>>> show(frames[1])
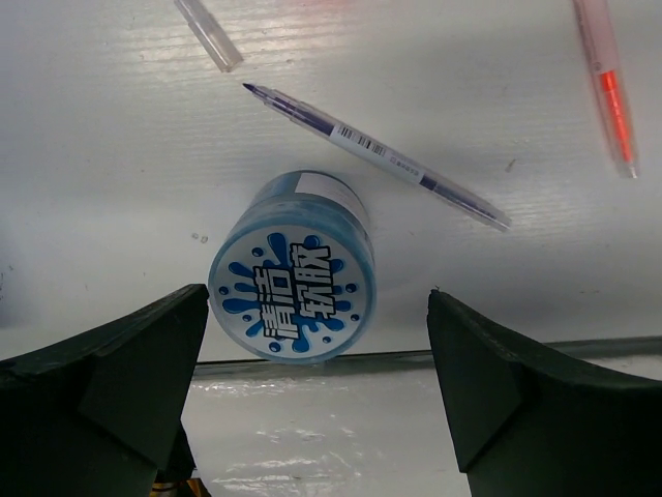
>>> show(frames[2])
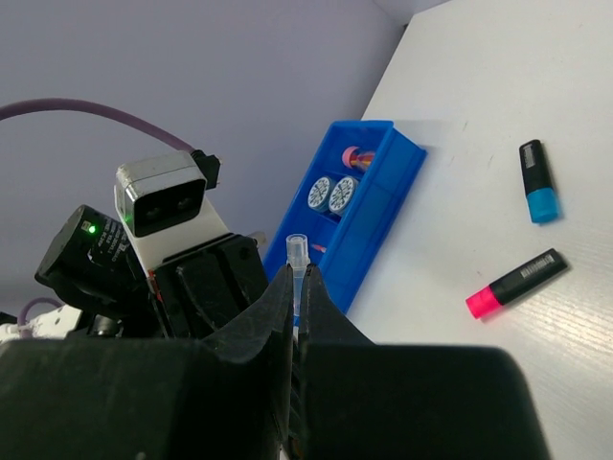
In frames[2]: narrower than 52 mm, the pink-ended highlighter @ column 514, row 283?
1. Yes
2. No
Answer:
1
